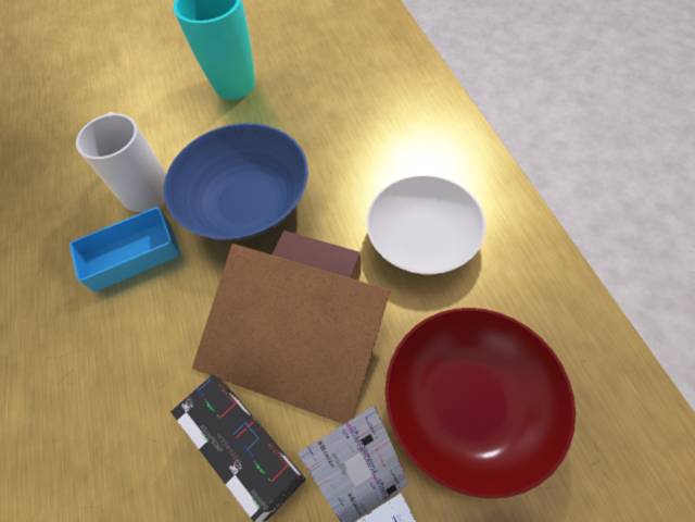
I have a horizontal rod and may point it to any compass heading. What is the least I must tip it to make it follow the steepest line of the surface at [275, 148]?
roughly 55°

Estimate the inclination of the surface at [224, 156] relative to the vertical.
roughly 42°

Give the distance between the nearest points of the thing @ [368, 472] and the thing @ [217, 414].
roughly 11 millimetres

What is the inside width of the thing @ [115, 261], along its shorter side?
roughly 53 millimetres

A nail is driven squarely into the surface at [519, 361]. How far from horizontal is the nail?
roughly 49°

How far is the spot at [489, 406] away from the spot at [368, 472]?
roughly 136 millimetres

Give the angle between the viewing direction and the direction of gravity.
roughly 29°

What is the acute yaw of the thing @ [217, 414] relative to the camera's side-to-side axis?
roughly 46°

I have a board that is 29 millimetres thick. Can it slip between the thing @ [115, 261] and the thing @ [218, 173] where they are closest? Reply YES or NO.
NO

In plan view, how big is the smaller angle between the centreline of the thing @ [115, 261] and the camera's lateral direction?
roughly 26°

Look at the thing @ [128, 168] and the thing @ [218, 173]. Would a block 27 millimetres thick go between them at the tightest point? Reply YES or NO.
NO

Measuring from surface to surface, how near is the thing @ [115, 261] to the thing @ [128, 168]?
roughly 25 millimetres

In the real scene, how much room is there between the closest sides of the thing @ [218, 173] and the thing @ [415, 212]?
roughly 76 millimetres

